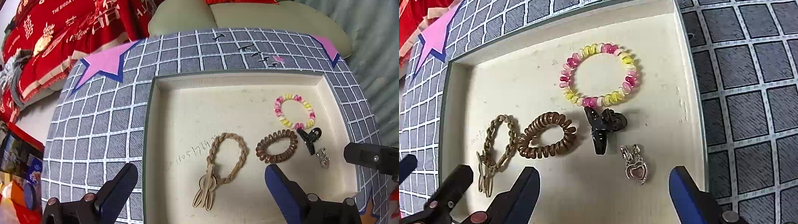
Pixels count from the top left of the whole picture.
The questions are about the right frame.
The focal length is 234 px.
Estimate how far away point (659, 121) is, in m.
0.184
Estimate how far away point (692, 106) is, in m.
0.176
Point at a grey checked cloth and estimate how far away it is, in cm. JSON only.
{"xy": [780, 80], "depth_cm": 15.6}
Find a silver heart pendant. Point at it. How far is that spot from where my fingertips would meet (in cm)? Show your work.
Where the fingertips would meet: pixel (605, 176), depth ≈ 12.9 cm
Silver heart pendant: pixel (636, 169), depth ≈ 18.1 cm
Ahead = object depth - fingertip depth = 18.1 - 12.9 = 5.2 cm
Right of the fingertips ≈ 2.5 cm
Down from the fingertips ≈ 0.9 cm
Straight-line distance = sqrt(ahead^2 + right^2 + down^2) = sqrt(5.2^2 + 2.5^2 + 0.9^2) = 5.8 cm
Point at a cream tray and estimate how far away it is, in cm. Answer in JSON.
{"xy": [689, 65], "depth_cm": 16.1}
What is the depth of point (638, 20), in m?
0.208
